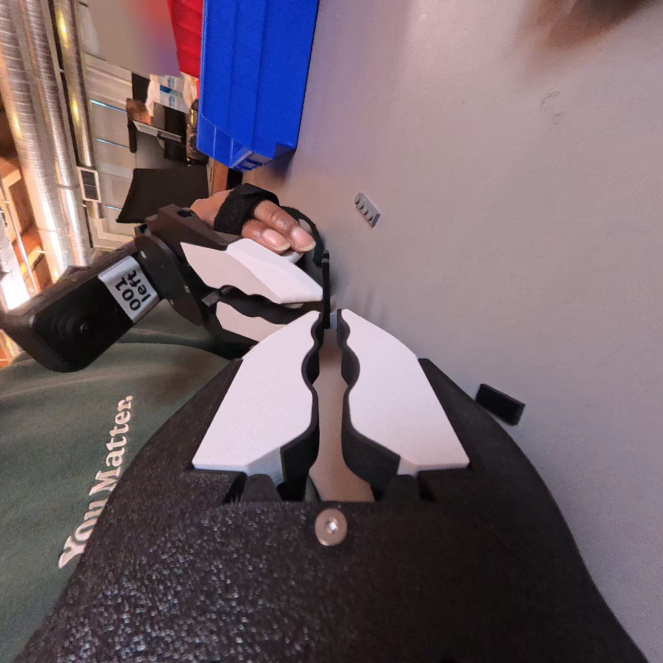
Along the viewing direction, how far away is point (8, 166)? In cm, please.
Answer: Roughly 373.8 centimetres.
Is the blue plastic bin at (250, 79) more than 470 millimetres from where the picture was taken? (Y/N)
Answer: N.
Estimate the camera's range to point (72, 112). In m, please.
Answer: Roughly 4.460 metres.
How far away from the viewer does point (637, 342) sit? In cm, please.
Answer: Roughly 7.5 centimetres.
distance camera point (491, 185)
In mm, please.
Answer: Roughly 113 millimetres.
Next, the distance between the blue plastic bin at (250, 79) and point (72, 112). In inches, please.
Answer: Roughly 263.2 inches.
